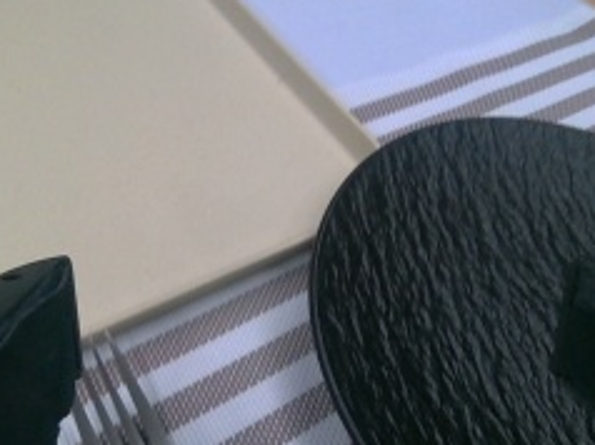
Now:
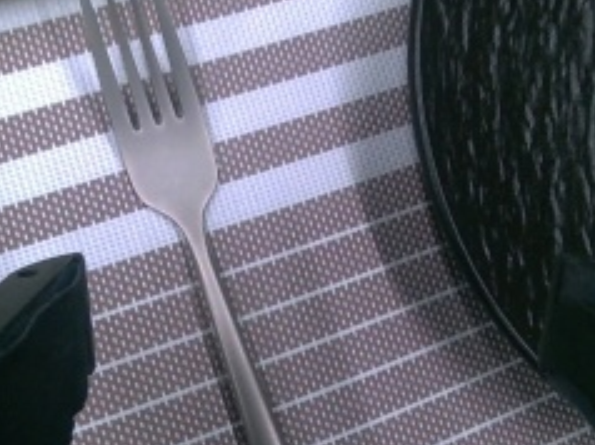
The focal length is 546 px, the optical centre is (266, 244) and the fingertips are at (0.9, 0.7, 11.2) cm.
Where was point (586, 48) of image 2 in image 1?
[454, 318]
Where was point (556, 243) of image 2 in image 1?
out of view
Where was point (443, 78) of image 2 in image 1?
[351, 370]
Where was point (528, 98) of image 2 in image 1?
[424, 366]
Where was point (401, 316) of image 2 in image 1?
out of view
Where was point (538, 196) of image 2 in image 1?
[462, 442]
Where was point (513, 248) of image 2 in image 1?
out of view
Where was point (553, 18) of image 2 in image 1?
[421, 304]
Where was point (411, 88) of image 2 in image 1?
[328, 384]
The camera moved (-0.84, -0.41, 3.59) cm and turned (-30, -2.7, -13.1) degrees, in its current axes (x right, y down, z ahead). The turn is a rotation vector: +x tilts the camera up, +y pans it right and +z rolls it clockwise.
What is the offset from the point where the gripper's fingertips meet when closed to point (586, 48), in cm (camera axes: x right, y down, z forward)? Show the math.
In image 1: (454, 318)
Lens distortion: small
Corrected for the turn = (454, 318) rotated by (30, 2.7, 13.1) degrees = (505, 71)
Parallax in x = 505 - 586 = -81 px
Pixels from centre = 505 - 266 = 239 px
Depth = (focal length * move right - pixels from centre * move ahead) / parallax = (546 * (-0.84) - 239 * 3.59) / (-81) = (-458.64 - 858.01) / (-81) = -1316.65 / (-81) = 16.3 cm
Right of the camera ≈ 9.7 cm
Down from the camera ≈ -5.9 cm
Offset = (right, down, depth) - fingertips = (9.7, -5.9, 16.3) - (0.9, 0.7, 11.2) = (8.8, -6.6, 5.1) cm
If I closed now, would that point be between the fingertips? no
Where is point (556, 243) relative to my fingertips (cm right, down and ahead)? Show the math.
In image 1: out of view, so can't triangulate
Estimated depth ≈ 14.6 cm
Right of the camera = (x - centre x) * depth / focal length = (556 - 266) * 14.6 / 546 = 7.8 cm
Down from the camera = (y - centre y) * depth / focal length = (243 - 244) * 14.6 / 546 = 0.0 cm
Offset = (right, down, depth) - fingertips = (7.8, 0.0, 14.6) - (0.9, 0.7, 11.2) = (6.9, -0.7, 3.4) cm
If I closed now, would that point be between the fingertips? no
